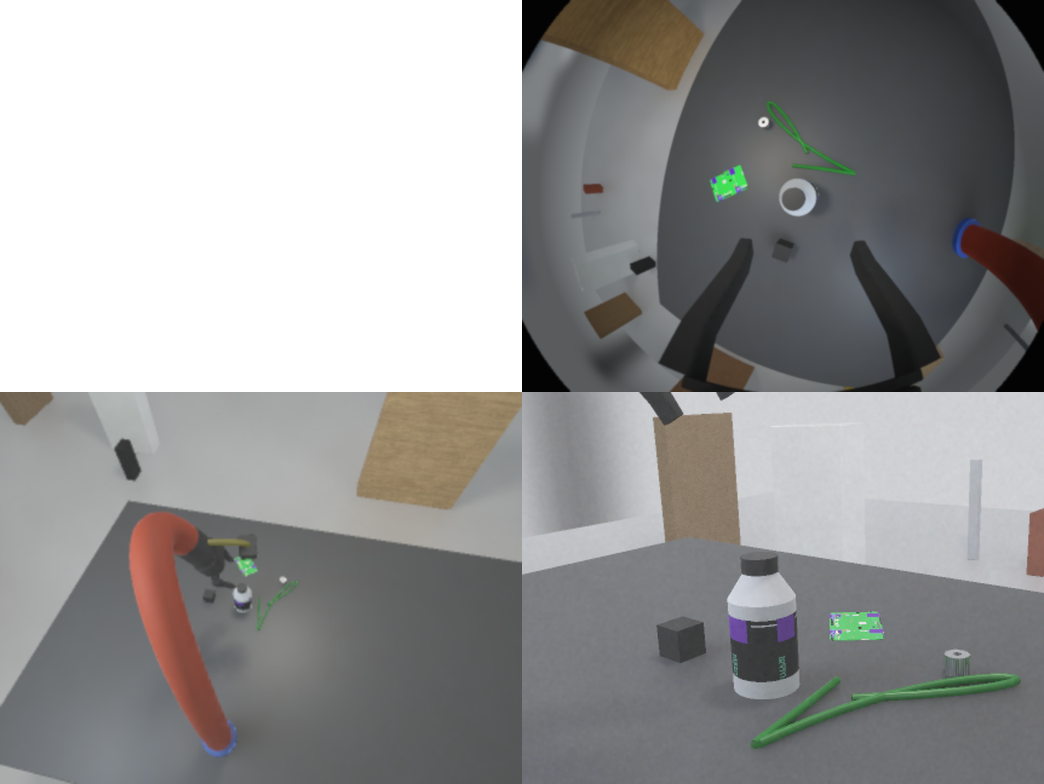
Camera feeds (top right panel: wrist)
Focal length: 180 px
Would you say the spot at [638, 198] or the gear at [765, 123] is farther from the camera?
(1) the spot at [638, 198]
(2) the gear at [765, 123]
Answer: (1)
If you stretched a string from the gear at [765, 123] straight to the spot at [968, 269], how long would it be?
(1) 31 cm
(2) 60 cm
Answer: (2)
If I'm looking through this camera, how far away is the cube at [783, 249]?
(1) 23 cm
(2) 32 cm
Answer: (2)
Camera-to-card at [729, 183] range?
(1) 37 cm
(2) 56 cm
(3) 25 cm
Answer: (1)
